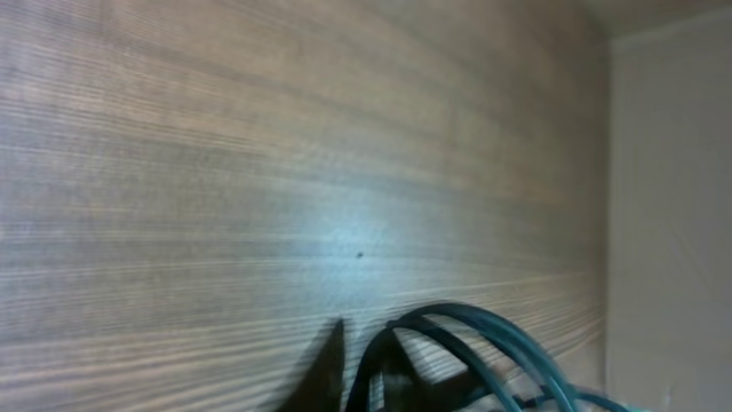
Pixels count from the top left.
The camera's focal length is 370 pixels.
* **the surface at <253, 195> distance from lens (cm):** 28
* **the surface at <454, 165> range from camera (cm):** 44
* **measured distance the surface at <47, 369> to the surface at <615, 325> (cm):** 93
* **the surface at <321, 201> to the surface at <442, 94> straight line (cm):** 21
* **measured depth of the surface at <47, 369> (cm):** 20
